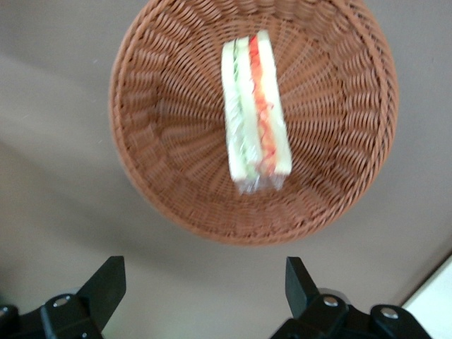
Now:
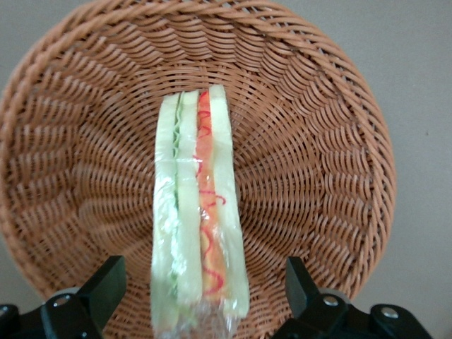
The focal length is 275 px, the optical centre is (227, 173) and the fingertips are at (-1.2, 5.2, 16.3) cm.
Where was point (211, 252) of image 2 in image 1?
[265, 136]
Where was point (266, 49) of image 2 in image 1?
[298, 0]
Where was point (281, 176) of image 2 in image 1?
[311, 101]
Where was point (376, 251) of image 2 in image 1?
[384, 150]
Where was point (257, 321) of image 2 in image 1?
[294, 215]
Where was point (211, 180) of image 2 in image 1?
[263, 94]
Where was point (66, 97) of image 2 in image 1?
[155, 50]
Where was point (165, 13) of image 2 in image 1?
out of view
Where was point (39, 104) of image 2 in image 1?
[140, 55]
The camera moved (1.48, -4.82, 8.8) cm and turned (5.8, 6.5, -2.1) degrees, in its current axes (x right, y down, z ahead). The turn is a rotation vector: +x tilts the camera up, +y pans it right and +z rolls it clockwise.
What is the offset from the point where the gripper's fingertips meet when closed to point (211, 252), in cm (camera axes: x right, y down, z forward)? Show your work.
Match in image 1: (265, 136)
Lens distortion: small
Corrected for the turn = (265, 136) rotated by (-5.8, -6.5, 2.1) degrees = (234, 165)
Disparity in y = 165 - 252 = -87 px
Pixels from centre = 165 - 173 = -8 px
Depth = (focal length · move down - pixels from centre · move ahead) / disparity = (275 · (-4.82) - (-8) · 8.8) / (-87) = (-1325.5 - (-70.4)) / (-87) = -1255.1 / (-87) = 14.4 cm
Right of the camera = (x - centre x) · depth / focal length = (211 - 227) · 14.4 / 275 = -0.8 cm
Down from the camera = (y - centre y) · depth / focal length = (252 - 173) · 14.4 / 275 = 4.1 cm
Offset = (right, down, depth) - fingertips = (-0.8, 4.1, 14.4) - (-1.2, 5.2, 16.3) = (0.4, -1.1, -1.9) cm
Between the fingers? maybe
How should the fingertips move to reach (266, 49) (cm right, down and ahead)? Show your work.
Match in image 1: (298, 0)
Lens distortion: small
Corrected for the turn = (298, 0) rotated by (-5.8, -6.5, 2.1) degrees = (268, 42)
Disparity in y = 42 - 49 = -7 px, too small to triangulate
Depth by eye ≈ 18.3 cm
Right of the camera = (x - centre x) · depth / focal length = (266 - 227) · 18.3 / 275 = 2.6 cm
Down from the camera = (y - centre y) · depth / focal length = (49 - 173) · 18.3 / 275 = -8.3 cm
Offset = (right, down, depth) - fingertips = (2.6, -8.3, 18.3) - (-1.2, 5.2, 16.3) = (3.8, -13.5, 2.0) cm
Between the fingers? no
